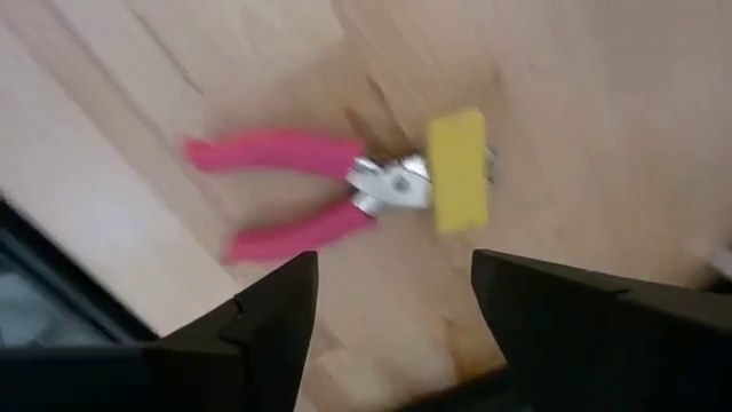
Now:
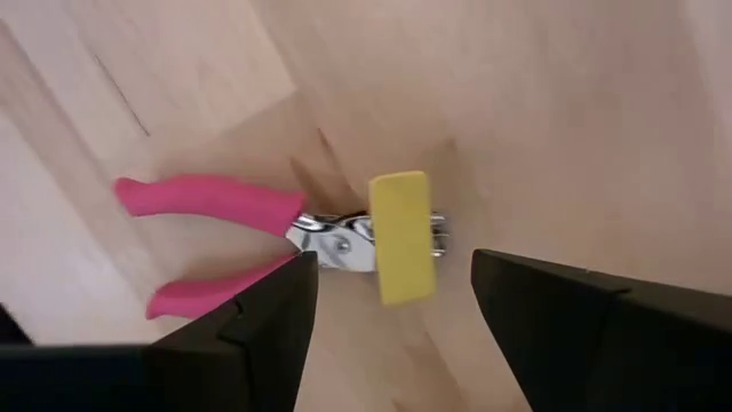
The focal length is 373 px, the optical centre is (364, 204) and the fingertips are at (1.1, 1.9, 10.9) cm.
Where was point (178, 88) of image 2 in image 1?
[228, 41]
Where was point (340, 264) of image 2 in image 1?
[397, 201]
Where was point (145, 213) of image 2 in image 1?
[214, 171]
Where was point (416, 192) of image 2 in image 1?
[472, 133]
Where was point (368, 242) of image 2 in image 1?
[424, 180]
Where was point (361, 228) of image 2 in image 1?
[419, 168]
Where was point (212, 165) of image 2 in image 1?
[267, 117]
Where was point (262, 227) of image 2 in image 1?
[323, 174]
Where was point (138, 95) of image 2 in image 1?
[187, 52]
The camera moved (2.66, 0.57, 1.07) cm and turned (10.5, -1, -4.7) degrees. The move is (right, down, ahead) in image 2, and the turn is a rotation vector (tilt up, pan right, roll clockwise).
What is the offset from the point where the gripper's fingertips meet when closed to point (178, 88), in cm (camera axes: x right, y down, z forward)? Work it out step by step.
Same point in image 1: (228, 41)
Lens distortion: small
With the camera's turn undone = (228, 41) rotated by (-10.5, 1, 4.7) degrees = (254, 108)
Shift in x = 254 - 178 = 76 px
Pixels from centre = 254 - 364 = -110 px
Depth = (focal length × move right - pixels from centre × move ahead) / shift = (373 × 2.66 - (-110) × 1.07) / 76 = (992.18 - (-117.7)) / 76 = 1109.88 / 76 = 14.6 cm
Right of the camera = (x - centre x) × depth / focal length = (178 - 364) × 14.6 / 373 = -7.3 cm
Down from the camera = (y - centre y) × depth / focal length = (88 - 204) × 14.6 / 373 = -4.5 cm
Offset = (right, down, depth) - fingertips = (-7.3, -4.5, 14.6) - (1.1, 1.9, 10.9) = (-8.4, -6.4, 3.7) cm
Between the fingers? no
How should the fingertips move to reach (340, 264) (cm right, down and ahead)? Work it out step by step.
Same point in image 1: (397, 201)
Lens distortion: small
With the camera's turn undone = (397, 201) rotated by (-10.5, 1, 4.7) degrees = (401, 273)
Shift in x = 401 - 340 = 61 px
Pixels from centre = 401 - 364 = 37 px
Depth = (focal length × move right - pixels from centre × move ahead) / shift = (373 × 2.66 - 37 × 1.07) / 61 = (992.18 - 39.59) / 61 = 952.59 / 61 = 15.6 cm
Right of the camera = (x - centre x) × depth / focal length = (340 - 364) × 15.6 / 373 = -1.0 cm
Down from the camera = (y - centre y) × depth / focal length = (264 - 204) × 15.6 / 373 = 2.5 cm
Offset = (right, down, depth) - fingertips = (-1.0, 2.5, 15.6) - (1.1, 1.9, 10.9) = (-2.1, 0.6, 4.7) cm
Between the fingers? no
